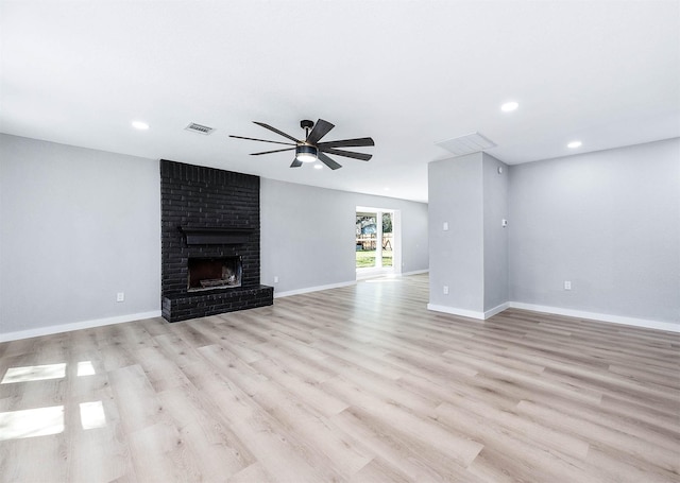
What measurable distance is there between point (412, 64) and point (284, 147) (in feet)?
7.55

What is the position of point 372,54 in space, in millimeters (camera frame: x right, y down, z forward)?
(221, -1275, 2043)

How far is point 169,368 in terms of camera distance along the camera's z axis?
2744 mm

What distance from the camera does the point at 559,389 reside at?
2.34m

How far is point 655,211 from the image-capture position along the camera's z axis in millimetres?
3912

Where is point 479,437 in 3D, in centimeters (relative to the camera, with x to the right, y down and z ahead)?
(82, 116, 177)

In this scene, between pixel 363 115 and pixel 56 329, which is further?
pixel 56 329

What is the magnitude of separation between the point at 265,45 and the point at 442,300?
4.20 meters

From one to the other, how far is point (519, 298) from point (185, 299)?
5.35 meters

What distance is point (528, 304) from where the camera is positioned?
4.95 metres

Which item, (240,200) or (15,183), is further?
(240,200)

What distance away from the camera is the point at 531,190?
4.92 meters

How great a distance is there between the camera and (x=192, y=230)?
4875mm

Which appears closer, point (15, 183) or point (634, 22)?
point (634, 22)

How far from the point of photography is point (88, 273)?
4121 mm

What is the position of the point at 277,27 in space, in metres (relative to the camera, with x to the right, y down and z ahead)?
(-0.37, -1.28, 1.78)

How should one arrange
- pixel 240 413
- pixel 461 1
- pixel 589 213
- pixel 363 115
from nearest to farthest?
pixel 461 1 → pixel 240 413 → pixel 363 115 → pixel 589 213

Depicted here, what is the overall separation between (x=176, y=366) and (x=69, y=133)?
121 inches

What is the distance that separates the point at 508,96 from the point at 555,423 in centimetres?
254

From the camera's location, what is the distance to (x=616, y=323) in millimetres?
4152

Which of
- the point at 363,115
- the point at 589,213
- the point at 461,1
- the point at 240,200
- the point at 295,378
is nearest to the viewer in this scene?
the point at 461,1

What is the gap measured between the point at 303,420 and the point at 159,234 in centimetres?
400

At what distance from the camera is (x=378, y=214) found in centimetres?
942
